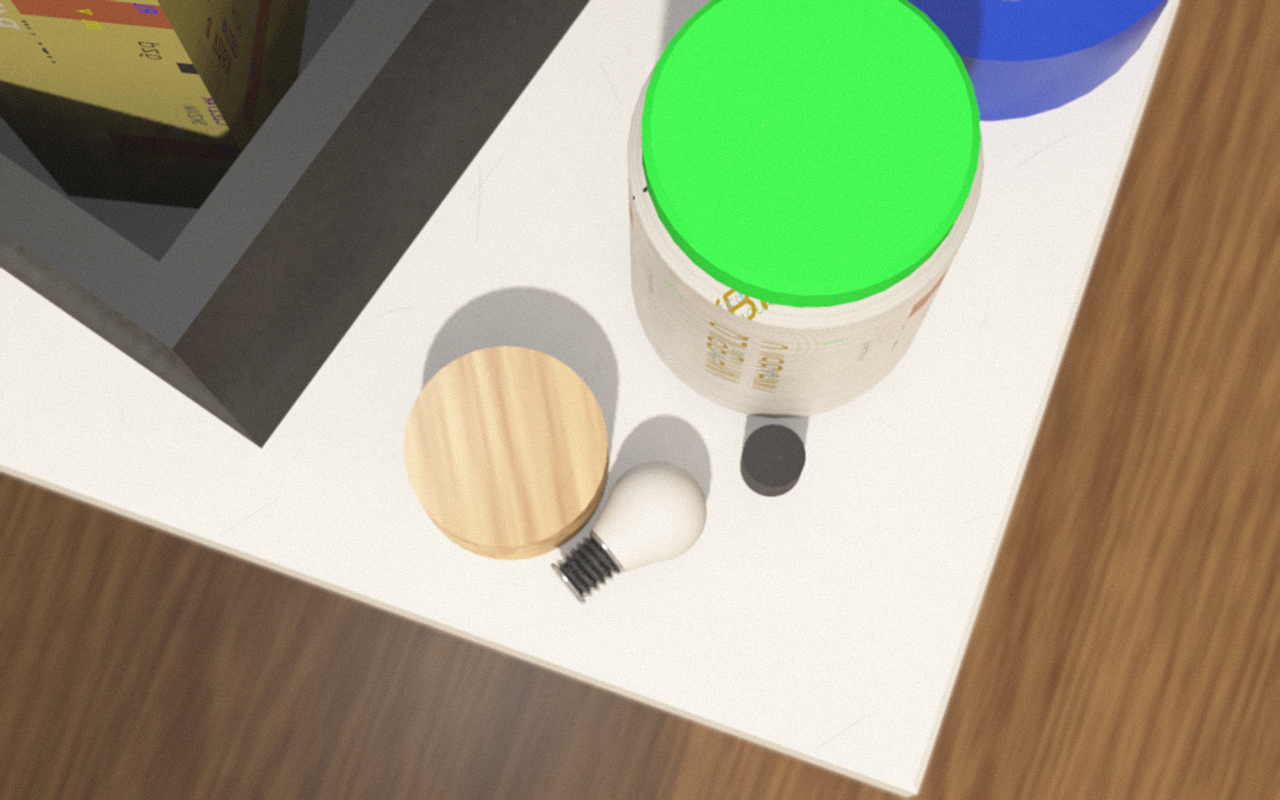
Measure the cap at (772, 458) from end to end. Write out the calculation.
True size ~ 1.8 cm
Endpoints: (764, 495), (781, 425)
Size in pixels = sqrt((781 - 764)**2 + (495 - 425)**2) = 72 px
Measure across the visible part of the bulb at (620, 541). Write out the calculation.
True size ~ 4.2 cm
Endpoints: (566, 586), (695, 479)
Size in pixels = sqrt((695 - 566)**2 + (586 - 479)**2) = 168 px
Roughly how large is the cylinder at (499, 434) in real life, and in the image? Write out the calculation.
True size ~ 5.4 cm
Endpoints: (460, 357), (556, 548)
Size in pixels = sqrt((556 - 460)**2 + (548 - 357)**2) = 214 px
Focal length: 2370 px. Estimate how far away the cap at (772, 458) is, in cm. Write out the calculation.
Distance from the camera = focal length * true size / size in pixels = 2370 * 1.8 / 72 = 59.2 cm
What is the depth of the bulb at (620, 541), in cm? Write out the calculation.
Distance from the camera = focal length * true size / size in pixels = 2370 * 4.2 / 168 = 59.2 cm
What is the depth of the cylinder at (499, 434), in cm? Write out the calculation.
Distance from the camera = focal length * true size / size in pixels = 2370 * 5.4 / 214 = 59.8 cm
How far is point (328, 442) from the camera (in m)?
0.624
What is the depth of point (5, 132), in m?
0.638
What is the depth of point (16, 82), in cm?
53.9
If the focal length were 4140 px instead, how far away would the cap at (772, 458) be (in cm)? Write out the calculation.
Distance from the camera = focal length * true size / size in pixels = 4140 * 1.8 / 72 = 103.5 cm
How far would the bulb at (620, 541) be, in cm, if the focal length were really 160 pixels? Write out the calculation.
Distance from the camera = focal length * true size / size in pixels = 160 * 4.2 / 168 = 4.0 cm
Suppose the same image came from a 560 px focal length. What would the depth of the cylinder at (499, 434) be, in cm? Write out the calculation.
Distance from the camera = focal length * true size / size in pixels = 560 * 5.4 / 214 = 14.1 cm
